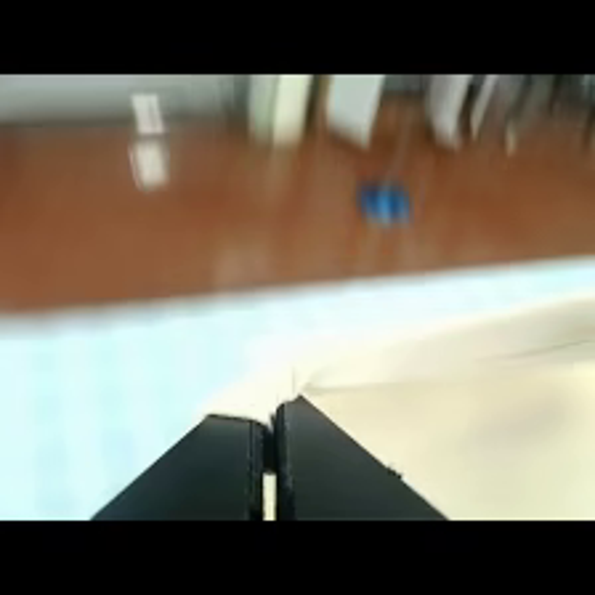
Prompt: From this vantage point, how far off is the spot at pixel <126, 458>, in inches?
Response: 30.4

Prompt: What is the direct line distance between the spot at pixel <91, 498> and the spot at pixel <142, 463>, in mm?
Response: 71

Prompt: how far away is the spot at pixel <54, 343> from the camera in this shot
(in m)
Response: 0.890

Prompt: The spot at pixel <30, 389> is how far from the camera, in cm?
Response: 82.8

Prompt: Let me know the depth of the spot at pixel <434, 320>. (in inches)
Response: 40.7

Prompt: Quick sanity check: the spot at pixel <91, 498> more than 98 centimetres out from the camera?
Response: nope

